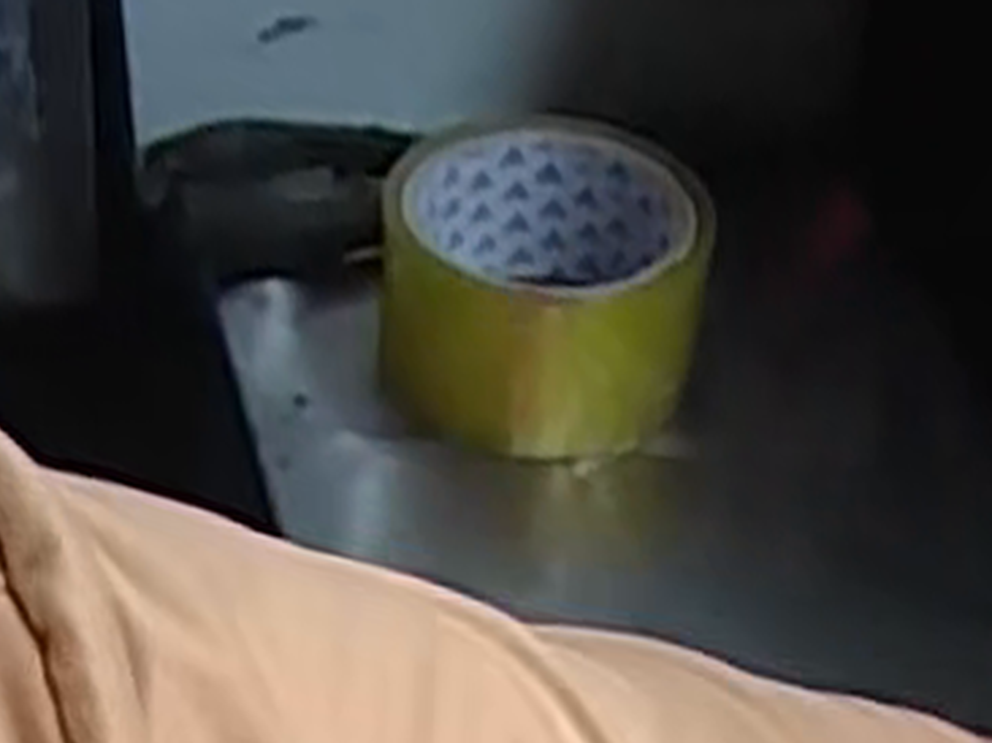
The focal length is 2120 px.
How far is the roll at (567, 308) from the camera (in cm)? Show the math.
Endpoints: (545, 114), (545, 461)
True size ≈ 10.5 cm
Size in pixels = 461 - 114 = 347 px
Distance from the camera = focal length · true size / size in pixels = 2120 · 10.5 / 347 = 64.1 cm
